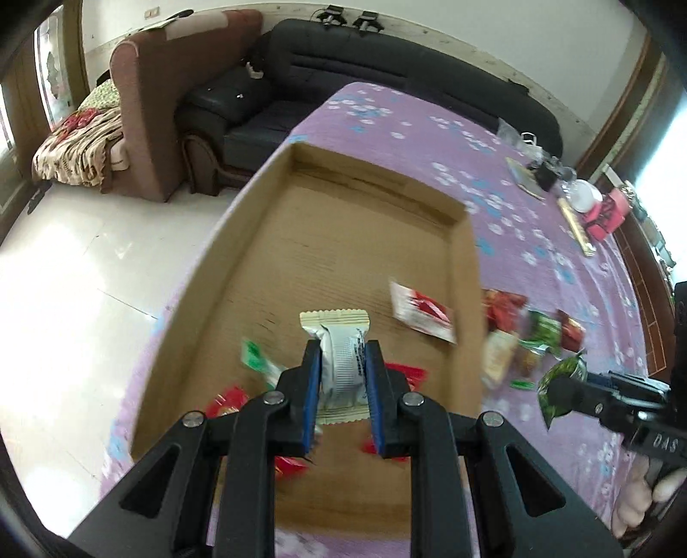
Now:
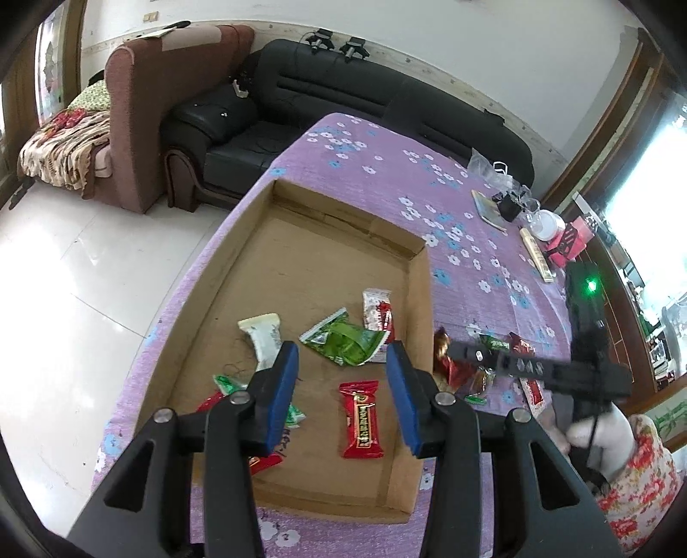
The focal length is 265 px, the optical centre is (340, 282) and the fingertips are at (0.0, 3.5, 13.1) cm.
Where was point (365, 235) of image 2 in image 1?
[399, 201]
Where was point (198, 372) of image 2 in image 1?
[210, 364]
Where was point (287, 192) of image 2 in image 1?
[308, 155]
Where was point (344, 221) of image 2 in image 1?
[374, 185]
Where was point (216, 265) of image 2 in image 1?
[227, 240]
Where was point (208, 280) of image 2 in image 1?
[218, 258]
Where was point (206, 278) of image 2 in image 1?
[215, 255]
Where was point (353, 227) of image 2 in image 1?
[384, 192]
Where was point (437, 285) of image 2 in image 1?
[480, 256]
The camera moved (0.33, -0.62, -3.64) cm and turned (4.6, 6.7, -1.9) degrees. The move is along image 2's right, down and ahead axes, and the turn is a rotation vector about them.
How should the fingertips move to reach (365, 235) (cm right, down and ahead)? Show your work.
Match in image 1: (399, 201)
Lens distortion: small
With the camera's turn undone = (399, 201) rotated by (-4.6, -6.7, 1.9) degrees = (368, 226)
Disparity in y = 226 - 235 = -9 px, too small to triangulate
Depth by eye ≈ 32.3 cm
Right of the camera = (x - centre x) * depth / focal length = (365 - 340) * 32.3 / 265 = 3.0 cm
Down from the camera = (y - centre y) * depth / focal length = (235 - 282) * 32.3 / 265 = -5.7 cm
From the fingertips = (right, down, depth) - fingertips = (3.0, -5.7, 32.3) - (0.0, 3.5, 13.1) = (3.0, -9.2, 19.2) cm
Would closing now pinch that exact spot? no
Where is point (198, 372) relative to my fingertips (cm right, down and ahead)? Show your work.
Match in image 1: (210, 364)
Lens distortion: too large to triangulate
Depth by eye ≈ 17.8 cm
Right of the camera ≈ -11.2 cm
Down from the camera ≈ 7.1 cm
From the fingertips = (right, down, depth) - fingertips = (-11.2, 7.1, 17.8) - (0.0, 3.5, 13.1) = (-11.2, 3.6, 4.7) cm
Would closing now pinch that exact spot? no
